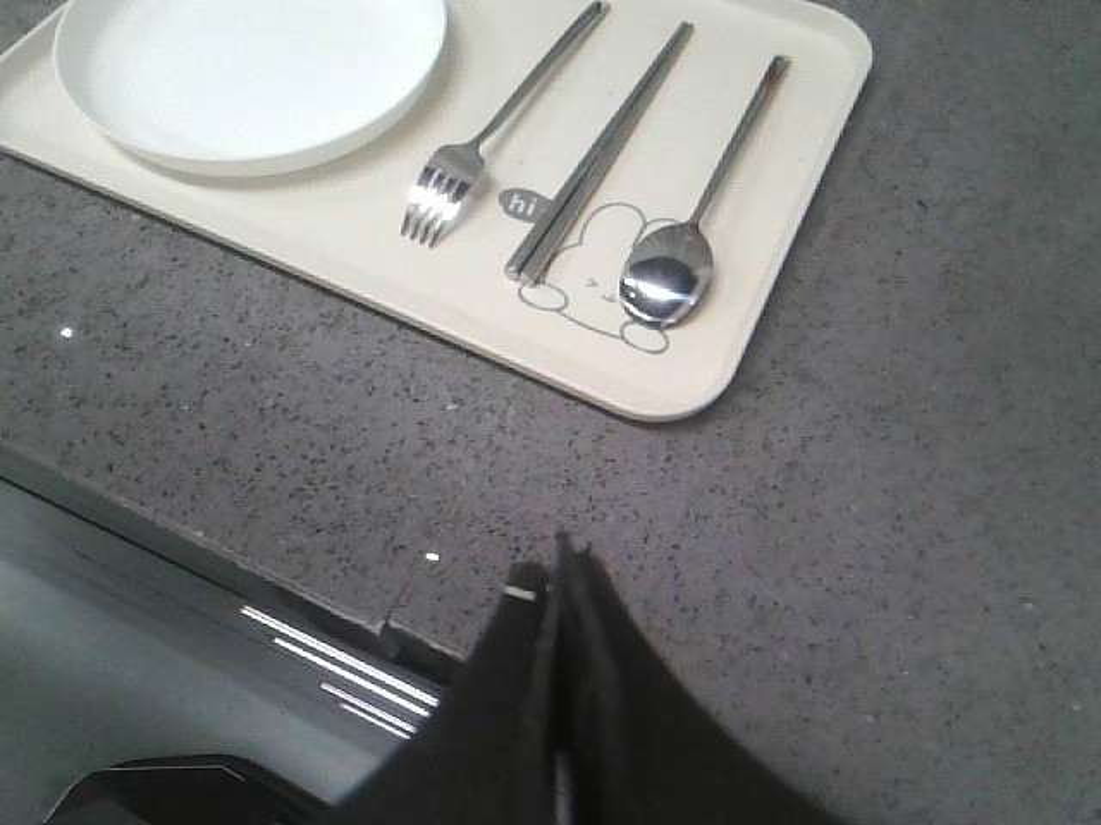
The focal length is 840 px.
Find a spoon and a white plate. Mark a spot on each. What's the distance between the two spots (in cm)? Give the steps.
Spoon: at (671, 265), depth ≈ 35.5 cm
White plate: at (209, 86), depth ≈ 40.9 cm
Offset in the image plane ≈ 23.3 cm
Depth offset = 40.9 − 35.5 = 5.4 cm
Total distance = √(offset in the image plane² + depth offset²) = √(23.3² + 5.4²) = 23.9 cm
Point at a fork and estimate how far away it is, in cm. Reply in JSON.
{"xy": [456, 164], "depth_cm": 37.5}
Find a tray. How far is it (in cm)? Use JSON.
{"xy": [322, 222], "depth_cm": 37.4}
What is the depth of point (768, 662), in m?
0.286
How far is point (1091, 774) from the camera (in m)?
0.271
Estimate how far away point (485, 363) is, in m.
0.344
